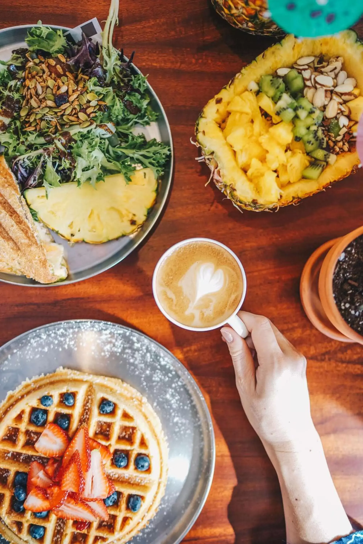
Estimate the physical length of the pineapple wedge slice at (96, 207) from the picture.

Approx. 113 mm

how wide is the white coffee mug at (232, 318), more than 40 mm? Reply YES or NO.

YES

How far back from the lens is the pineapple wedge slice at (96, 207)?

Approx. 496 mm

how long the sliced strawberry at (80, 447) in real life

Approx. 47 mm

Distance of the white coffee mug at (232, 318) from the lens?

Approx. 482 mm

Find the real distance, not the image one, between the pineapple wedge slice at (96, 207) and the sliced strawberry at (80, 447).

Approx. 234 mm

